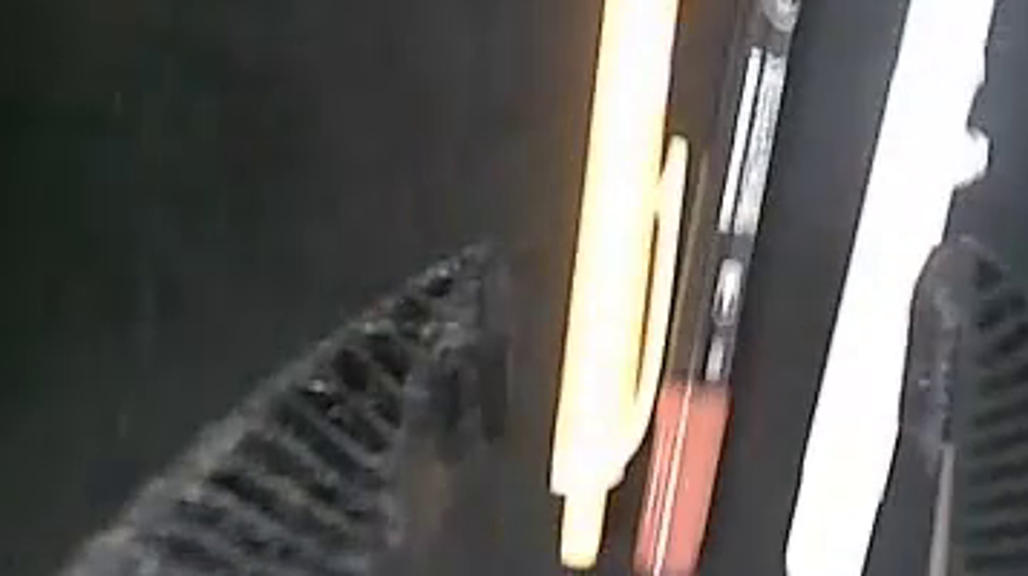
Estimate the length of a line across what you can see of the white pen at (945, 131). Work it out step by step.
True span ≈ 1.8 cm
Opposite edges: (882, 117), (989, 142)
Span in pixels = √((989 - 882)² + (142 - 117)²) = 110 px
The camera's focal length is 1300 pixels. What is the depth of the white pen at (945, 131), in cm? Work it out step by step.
Depth = focal length × true span / span in pixels = 1300 × 1.8 / 110 = 21.3 cm
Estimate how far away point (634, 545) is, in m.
0.19
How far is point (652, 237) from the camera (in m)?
0.19
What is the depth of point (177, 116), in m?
0.19
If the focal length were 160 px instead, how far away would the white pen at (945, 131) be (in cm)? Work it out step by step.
Depth = focal length × true span / span in pixels = 160 × 1.8 / 110 = 2.6 cm
